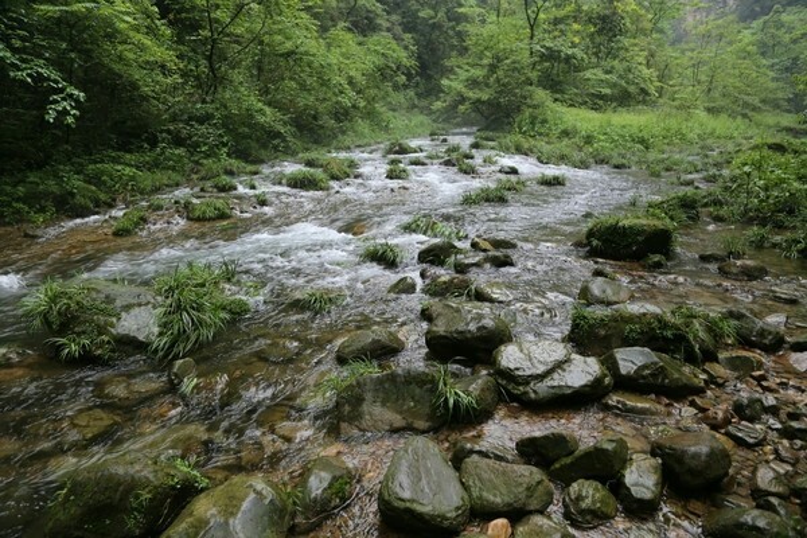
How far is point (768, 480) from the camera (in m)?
2.887
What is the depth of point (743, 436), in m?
3.420
